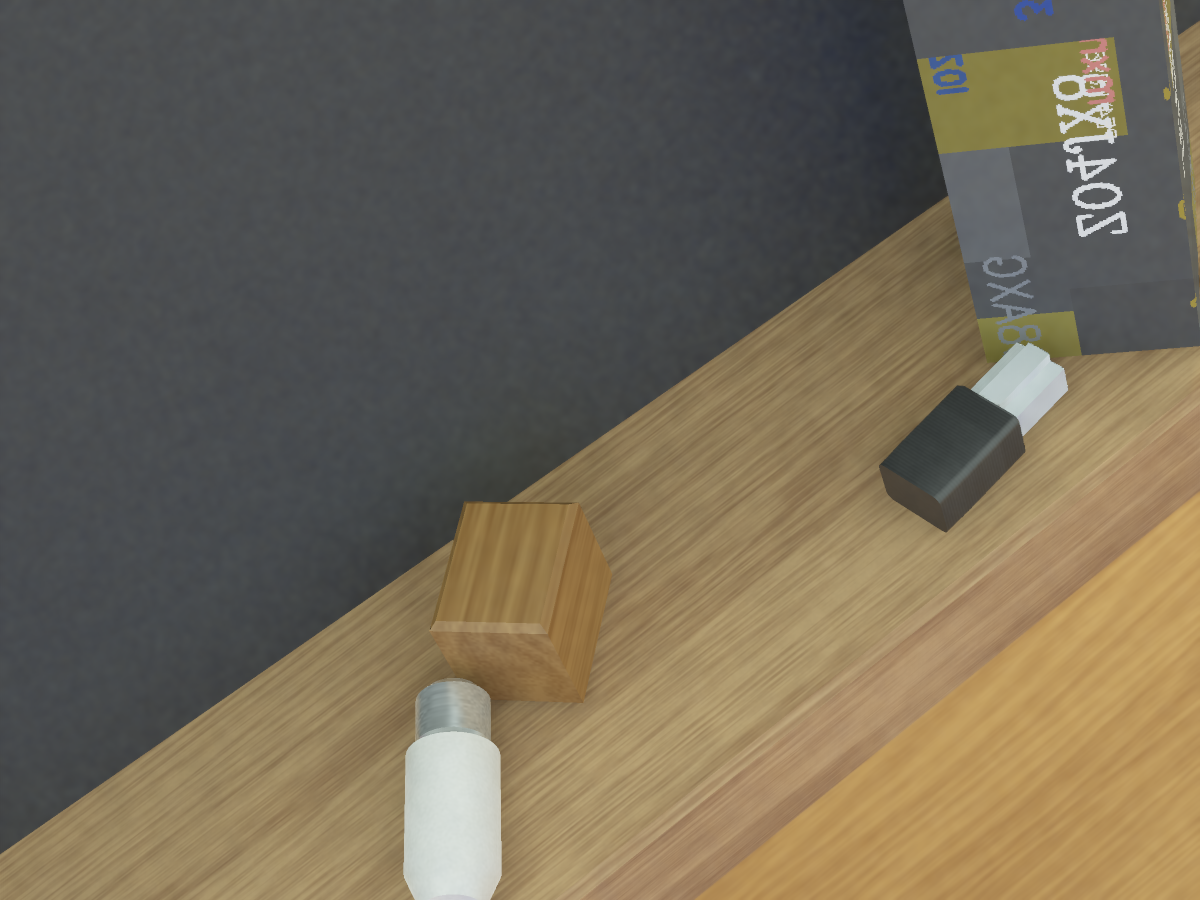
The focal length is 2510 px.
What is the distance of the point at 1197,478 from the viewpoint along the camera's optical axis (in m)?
0.492

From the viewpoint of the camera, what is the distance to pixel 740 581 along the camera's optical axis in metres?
0.478

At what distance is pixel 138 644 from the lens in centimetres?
47.1

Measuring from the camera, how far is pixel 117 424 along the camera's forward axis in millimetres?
435

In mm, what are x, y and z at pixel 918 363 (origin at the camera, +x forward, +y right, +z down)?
(497, 63, -17)

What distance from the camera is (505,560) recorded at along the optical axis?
18.15 inches

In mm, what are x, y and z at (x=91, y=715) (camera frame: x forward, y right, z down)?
(476, -97, 50)

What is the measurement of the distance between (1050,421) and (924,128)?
6.7 cm

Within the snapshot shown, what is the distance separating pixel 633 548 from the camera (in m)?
0.489

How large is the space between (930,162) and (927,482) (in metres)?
0.080

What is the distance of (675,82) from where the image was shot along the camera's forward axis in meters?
0.459

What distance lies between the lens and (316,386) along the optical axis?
17.95 inches

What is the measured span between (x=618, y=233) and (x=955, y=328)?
0.074 meters

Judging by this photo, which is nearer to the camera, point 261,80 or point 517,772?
point 261,80

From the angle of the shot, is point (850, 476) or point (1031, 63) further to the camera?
point (850, 476)

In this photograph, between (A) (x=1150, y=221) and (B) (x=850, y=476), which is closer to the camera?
(A) (x=1150, y=221)

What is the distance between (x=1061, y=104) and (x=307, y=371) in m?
0.141
